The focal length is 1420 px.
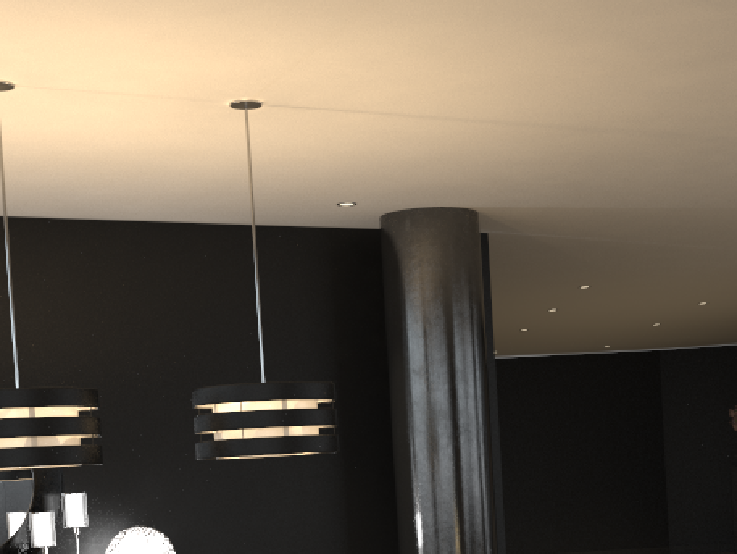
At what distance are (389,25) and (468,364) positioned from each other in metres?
3.34

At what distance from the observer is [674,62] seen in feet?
17.2

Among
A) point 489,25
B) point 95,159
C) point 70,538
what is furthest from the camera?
point 70,538

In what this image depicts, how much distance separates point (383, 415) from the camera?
828 cm

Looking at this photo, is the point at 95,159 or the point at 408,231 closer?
the point at 95,159

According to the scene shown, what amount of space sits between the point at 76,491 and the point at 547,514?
11766mm

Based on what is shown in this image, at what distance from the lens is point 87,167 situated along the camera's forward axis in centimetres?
656

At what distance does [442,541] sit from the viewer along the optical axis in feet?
25.0

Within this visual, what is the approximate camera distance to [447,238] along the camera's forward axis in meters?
7.84

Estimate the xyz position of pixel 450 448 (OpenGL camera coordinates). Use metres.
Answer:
(0.44, -0.91, -7.68)

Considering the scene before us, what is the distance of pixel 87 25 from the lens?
4.62 meters

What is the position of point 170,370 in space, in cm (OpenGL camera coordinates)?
(-106, -51, -781)

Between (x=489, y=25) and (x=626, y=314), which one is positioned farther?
(x=626, y=314)

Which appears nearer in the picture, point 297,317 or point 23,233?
point 23,233

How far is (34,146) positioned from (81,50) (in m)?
1.34

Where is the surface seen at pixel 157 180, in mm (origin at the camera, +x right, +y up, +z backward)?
(-968, 429, -6880)

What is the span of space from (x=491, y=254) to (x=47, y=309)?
3222 millimetres

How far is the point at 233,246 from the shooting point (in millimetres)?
8067

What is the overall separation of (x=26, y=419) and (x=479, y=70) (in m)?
1.99

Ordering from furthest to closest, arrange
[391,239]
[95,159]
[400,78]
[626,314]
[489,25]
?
[626,314]
[391,239]
[95,159]
[400,78]
[489,25]

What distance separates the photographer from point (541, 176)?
282 inches

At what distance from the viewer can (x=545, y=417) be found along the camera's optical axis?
18612mm

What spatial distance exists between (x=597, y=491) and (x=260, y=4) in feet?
48.7
